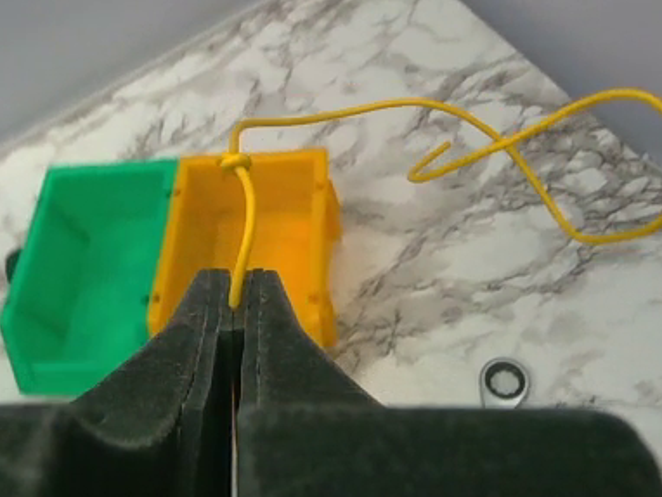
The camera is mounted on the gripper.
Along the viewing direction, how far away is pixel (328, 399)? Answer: 8.0 centimetres
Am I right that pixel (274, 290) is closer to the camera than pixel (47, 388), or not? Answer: Yep
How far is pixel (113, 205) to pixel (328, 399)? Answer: 53.6 centimetres
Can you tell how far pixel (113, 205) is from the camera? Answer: 57.8 centimetres
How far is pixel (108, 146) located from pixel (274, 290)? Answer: 58.4 centimetres
